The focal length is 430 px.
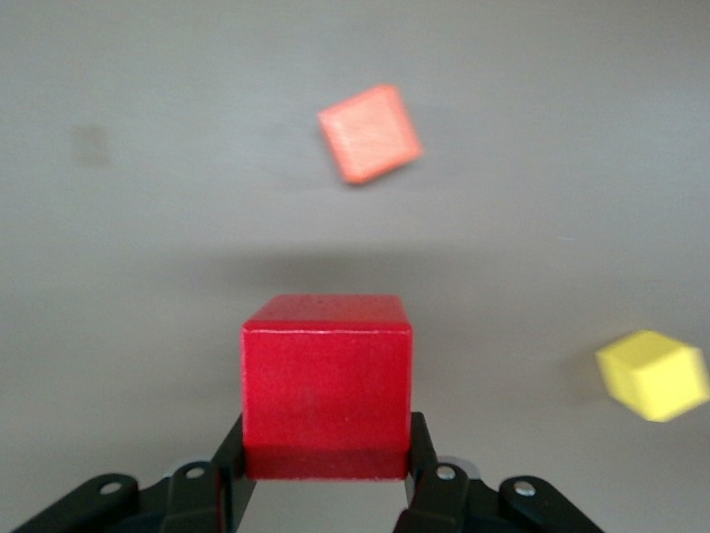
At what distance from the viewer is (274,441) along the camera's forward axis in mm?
130

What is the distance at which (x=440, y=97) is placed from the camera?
32.9 centimetres

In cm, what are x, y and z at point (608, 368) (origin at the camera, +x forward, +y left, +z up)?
(38.0, -22.3, -8.6)

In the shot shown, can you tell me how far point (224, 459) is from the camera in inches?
4.88

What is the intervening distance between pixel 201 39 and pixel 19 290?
23.3 cm

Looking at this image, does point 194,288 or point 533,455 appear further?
point 533,455

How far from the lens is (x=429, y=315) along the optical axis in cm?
36.1

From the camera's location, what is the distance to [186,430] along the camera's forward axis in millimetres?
358

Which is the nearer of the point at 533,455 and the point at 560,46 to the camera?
the point at 560,46

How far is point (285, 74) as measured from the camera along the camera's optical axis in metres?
0.316

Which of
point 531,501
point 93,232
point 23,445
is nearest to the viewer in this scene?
point 531,501

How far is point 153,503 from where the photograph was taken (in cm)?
10.9

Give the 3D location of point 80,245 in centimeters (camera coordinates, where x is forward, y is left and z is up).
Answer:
(32.3, 21.1, 1.9)

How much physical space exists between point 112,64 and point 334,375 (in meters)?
0.301

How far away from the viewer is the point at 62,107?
30.5 centimetres

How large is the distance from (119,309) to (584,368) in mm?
398

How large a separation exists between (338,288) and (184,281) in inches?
4.76

